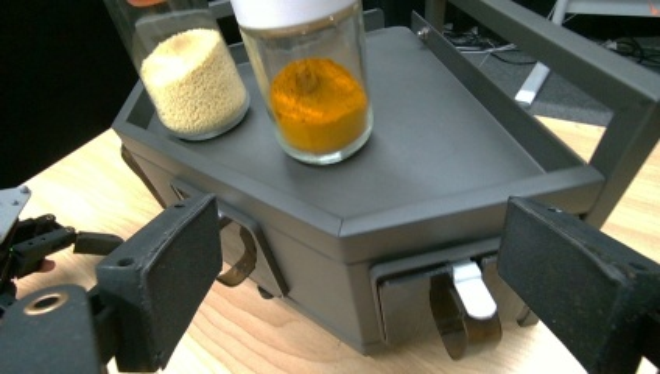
[request] Which one is less deep in the scene, pixel column 632, row 136 or pixel column 103, row 52?
[reply] Pixel column 632, row 136.
[request] is the point at column 421, row 301 closer than 7.3cm to the camera
Yes or no?
[reply] No.
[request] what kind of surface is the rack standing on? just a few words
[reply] a light wooden surface
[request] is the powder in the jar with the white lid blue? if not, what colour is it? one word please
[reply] orange
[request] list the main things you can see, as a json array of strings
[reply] ["jar of orange powder", "jar of pale yellow grains", "dark grey metal rack", "black gripper fingers", "wooden surface"]
